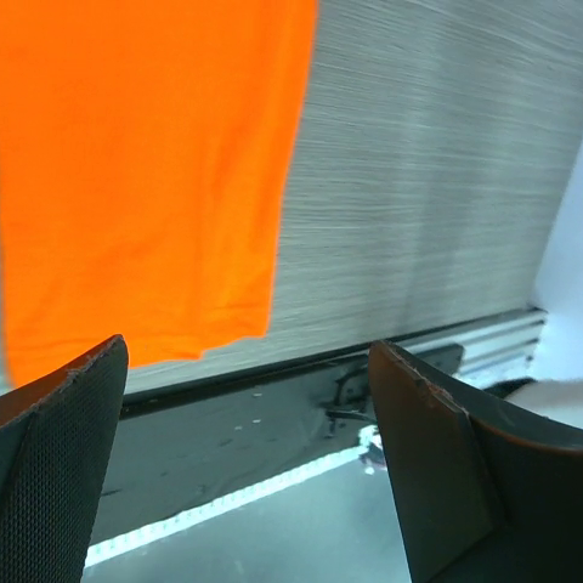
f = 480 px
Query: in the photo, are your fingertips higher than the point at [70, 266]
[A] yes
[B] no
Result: [B]
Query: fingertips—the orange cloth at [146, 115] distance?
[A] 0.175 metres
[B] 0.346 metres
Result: [A]
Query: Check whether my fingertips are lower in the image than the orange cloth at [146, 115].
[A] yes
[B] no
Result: [A]
